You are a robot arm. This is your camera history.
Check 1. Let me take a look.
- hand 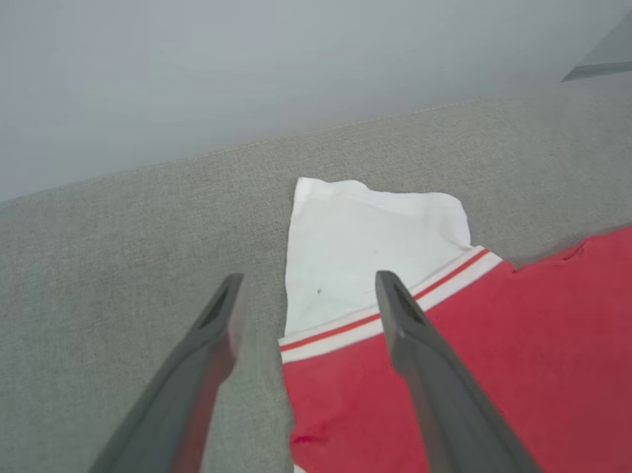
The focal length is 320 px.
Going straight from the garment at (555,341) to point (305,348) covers 0.18m.
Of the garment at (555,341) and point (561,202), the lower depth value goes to the garment at (555,341).
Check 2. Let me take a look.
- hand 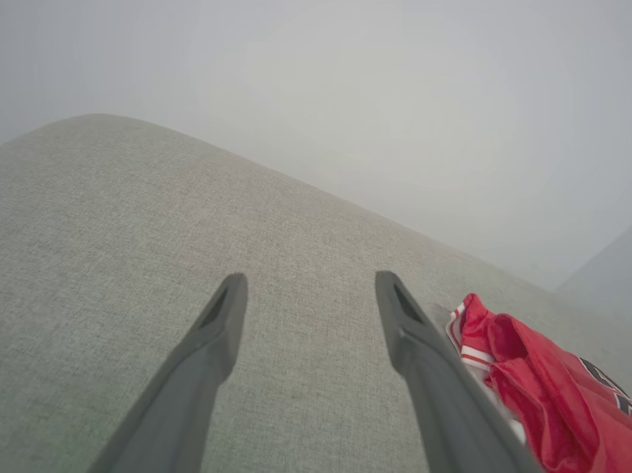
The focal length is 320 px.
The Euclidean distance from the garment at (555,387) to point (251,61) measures 0.57m.
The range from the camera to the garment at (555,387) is 0.21m.
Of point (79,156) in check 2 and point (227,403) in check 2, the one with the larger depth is point (79,156) in check 2.
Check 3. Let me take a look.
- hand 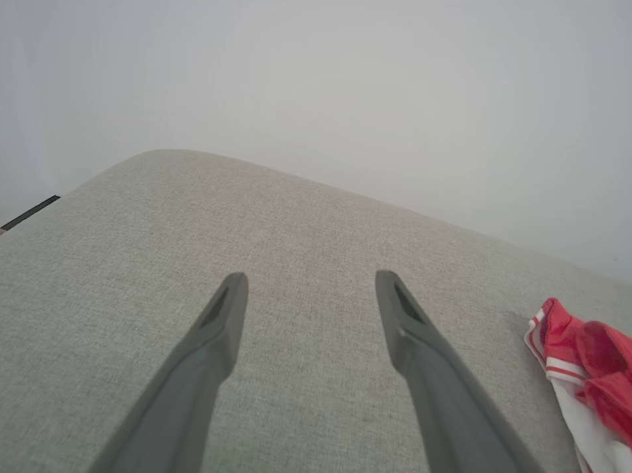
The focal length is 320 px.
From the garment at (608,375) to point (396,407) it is 0.14m.
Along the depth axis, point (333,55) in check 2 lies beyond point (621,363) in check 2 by 0.13m.
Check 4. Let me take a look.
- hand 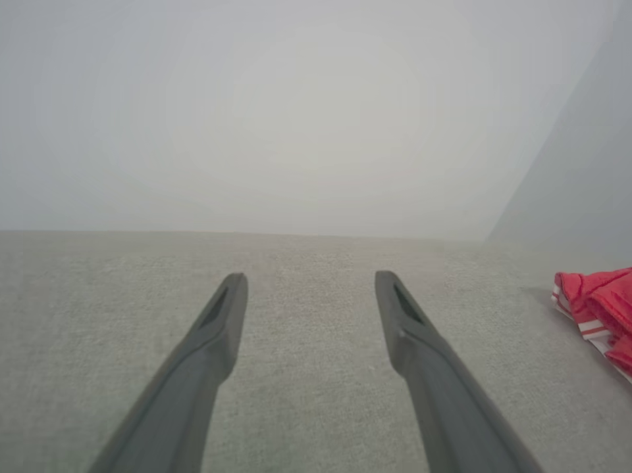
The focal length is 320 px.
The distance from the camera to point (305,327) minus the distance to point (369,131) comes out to -0.28m.
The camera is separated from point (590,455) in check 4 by 0.20m.
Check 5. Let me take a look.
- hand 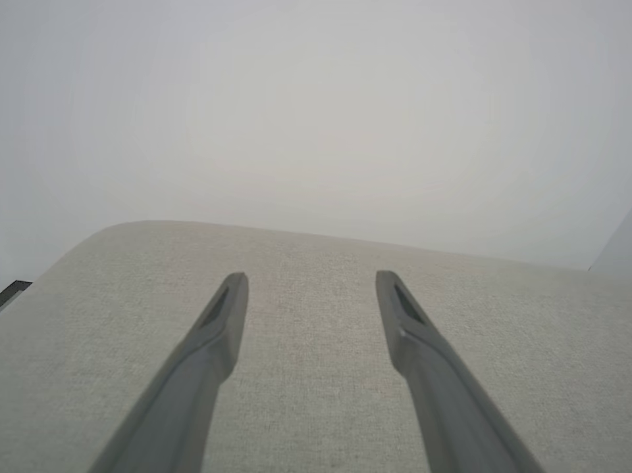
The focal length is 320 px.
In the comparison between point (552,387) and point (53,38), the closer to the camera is point (552,387).
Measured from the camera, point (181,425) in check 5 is 0.06m away.
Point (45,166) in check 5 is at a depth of 0.62m.
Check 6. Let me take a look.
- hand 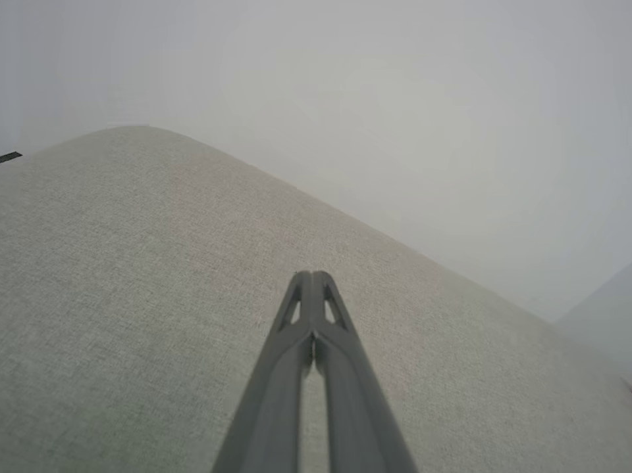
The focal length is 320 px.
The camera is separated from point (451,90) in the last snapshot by 0.54m.
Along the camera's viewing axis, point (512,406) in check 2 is 0.22m out.
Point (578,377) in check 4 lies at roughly 0.25m from the camera.
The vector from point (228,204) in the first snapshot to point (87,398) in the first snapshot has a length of 0.16m.
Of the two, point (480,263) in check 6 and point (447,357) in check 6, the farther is point (480,263) in check 6.
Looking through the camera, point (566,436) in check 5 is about 0.24m away.
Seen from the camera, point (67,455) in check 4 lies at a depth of 0.15m.
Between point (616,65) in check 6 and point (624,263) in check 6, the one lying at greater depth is point (624,263) in check 6.
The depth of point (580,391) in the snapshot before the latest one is 0.27m.
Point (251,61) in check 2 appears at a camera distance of 0.53m.
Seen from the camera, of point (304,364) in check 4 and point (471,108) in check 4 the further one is point (471,108) in check 4.
